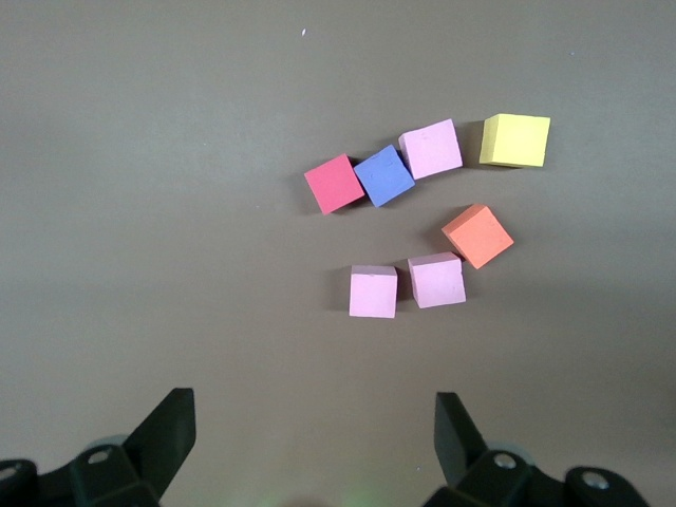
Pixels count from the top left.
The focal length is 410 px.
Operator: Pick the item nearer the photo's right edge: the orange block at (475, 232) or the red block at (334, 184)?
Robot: The orange block
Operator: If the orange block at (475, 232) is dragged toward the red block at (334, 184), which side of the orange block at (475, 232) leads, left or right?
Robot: Left
